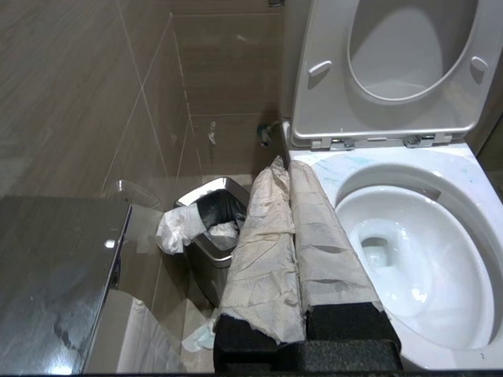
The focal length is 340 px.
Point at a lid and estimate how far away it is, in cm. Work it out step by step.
Location: (400, 55)
Edge pixels: (298, 74), (493, 74)
Apparent span = 493 - 298 = 195 px
True span ≈ 37.6 cm
Depth = focal length * true span / apparent span = 340 * 37.6 / 195 = 65.6 cm
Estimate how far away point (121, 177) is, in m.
0.523
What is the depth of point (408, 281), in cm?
70.9
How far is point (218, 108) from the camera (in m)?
1.099
